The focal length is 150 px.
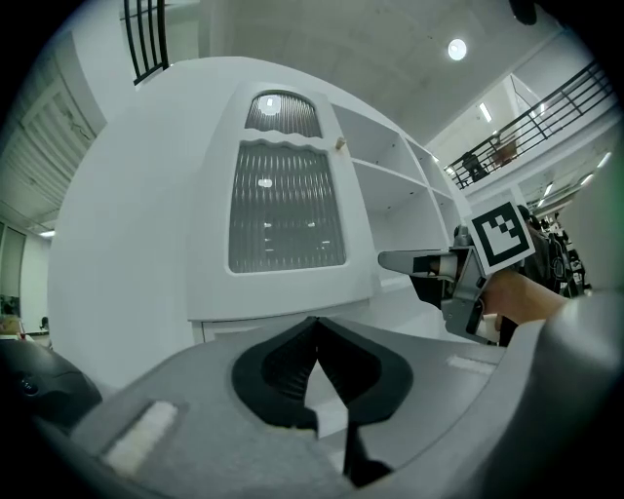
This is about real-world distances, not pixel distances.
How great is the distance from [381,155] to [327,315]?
0.797 metres

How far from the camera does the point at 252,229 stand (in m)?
0.204

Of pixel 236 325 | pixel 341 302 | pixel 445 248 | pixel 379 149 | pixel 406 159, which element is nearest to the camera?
pixel 236 325

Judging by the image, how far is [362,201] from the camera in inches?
10.82

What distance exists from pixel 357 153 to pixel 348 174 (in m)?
0.507

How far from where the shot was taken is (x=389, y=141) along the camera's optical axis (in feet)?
1.880

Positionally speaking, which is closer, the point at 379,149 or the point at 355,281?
the point at 355,281

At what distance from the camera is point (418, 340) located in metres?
0.061

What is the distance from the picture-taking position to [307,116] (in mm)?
306

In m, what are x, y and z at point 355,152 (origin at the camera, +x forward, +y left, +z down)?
(0.642, -0.211, -0.466)

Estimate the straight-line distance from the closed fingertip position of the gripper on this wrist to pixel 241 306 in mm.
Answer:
115

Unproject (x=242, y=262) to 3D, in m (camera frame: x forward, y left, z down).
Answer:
(0.188, 0.095, 0.022)

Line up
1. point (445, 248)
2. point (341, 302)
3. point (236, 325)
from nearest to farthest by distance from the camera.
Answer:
point (236, 325) → point (341, 302) → point (445, 248)

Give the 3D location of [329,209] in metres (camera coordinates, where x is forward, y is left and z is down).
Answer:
(0.252, -0.029, -0.066)

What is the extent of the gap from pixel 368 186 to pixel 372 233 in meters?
0.221

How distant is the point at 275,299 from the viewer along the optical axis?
183 mm

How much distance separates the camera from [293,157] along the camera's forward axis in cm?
25.9

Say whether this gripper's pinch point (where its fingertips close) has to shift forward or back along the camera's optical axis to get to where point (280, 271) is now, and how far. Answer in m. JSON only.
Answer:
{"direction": "forward", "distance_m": 0.085}

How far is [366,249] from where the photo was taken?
24.7cm

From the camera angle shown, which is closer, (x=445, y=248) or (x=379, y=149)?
(x=445, y=248)

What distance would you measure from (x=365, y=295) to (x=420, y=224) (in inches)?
18.42

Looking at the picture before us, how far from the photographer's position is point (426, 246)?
0.482 metres

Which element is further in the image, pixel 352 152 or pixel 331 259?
pixel 352 152

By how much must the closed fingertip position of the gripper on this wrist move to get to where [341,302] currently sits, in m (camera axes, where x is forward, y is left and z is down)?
(0.100, -0.035, 0.031)

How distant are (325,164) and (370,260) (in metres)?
0.209

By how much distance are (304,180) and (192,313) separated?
26.7 cm

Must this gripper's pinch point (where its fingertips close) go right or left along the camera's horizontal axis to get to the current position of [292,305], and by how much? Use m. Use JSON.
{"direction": "left", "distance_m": 0.036}
